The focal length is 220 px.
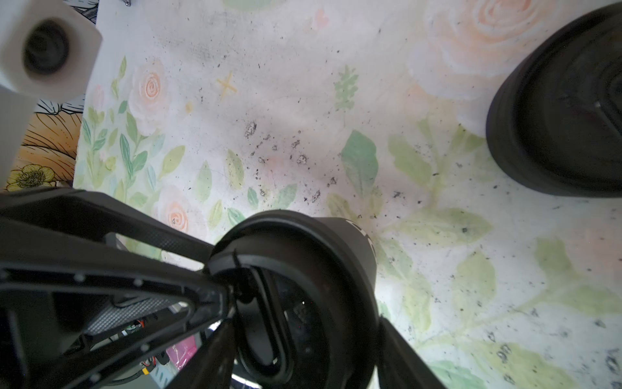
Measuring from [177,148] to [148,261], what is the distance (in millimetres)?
247

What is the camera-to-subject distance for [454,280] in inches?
6.50

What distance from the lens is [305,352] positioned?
93mm

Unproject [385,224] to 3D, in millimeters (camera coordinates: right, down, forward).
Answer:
(68, 17, 183)

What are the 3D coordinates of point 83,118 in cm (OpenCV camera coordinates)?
(-39.4, -14.0, 38.6)

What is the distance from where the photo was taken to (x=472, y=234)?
0.159 meters

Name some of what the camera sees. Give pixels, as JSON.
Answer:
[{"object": "round black lid", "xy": [303, 263]}]

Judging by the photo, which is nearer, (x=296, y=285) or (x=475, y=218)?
(x=296, y=285)

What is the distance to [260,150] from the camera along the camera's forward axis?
0.763 ft

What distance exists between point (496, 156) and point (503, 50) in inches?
2.63

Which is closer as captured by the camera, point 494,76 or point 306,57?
point 494,76

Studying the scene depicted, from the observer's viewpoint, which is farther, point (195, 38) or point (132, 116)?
point (132, 116)

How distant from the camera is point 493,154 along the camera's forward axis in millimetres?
148

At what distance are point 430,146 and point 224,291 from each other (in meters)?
0.168

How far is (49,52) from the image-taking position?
0.080m

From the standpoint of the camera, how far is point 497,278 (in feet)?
0.507

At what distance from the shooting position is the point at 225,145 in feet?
0.827

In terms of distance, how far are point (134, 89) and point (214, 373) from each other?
394mm
